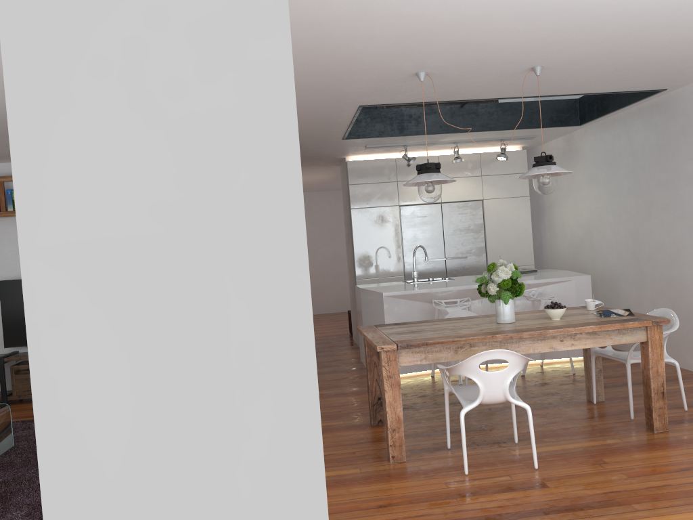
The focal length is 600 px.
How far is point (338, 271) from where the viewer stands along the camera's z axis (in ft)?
40.5

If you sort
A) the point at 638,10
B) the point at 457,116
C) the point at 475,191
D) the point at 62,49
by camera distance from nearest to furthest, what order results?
the point at 62,49
the point at 638,10
the point at 457,116
the point at 475,191

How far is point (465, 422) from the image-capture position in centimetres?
440

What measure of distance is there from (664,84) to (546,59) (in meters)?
1.67

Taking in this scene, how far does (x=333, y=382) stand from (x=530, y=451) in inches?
103

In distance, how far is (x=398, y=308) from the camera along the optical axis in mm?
5885

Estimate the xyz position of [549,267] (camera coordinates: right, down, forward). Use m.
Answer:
(2.75, 0.11, 8.13)

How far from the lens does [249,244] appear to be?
1715 millimetres

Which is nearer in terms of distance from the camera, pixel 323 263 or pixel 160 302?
pixel 160 302

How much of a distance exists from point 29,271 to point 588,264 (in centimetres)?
657

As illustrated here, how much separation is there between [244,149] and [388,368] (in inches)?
89.5

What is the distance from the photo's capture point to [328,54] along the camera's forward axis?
360 cm

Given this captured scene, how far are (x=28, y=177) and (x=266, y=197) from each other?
2.14ft

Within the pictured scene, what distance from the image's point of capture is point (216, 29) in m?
1.70

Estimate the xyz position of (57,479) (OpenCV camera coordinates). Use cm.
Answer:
(-80, 61, 167)

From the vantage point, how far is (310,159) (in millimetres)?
7784

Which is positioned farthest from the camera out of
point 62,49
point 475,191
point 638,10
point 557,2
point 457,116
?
point 475,191

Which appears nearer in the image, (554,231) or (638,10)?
(638,10)

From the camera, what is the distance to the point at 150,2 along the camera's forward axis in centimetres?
168

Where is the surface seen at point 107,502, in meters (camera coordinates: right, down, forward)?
(-0.67, 0.68, 1.69)

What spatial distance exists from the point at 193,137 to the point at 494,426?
10.9ft

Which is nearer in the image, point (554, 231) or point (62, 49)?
point (62, 49)

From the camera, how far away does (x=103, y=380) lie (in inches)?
66.2
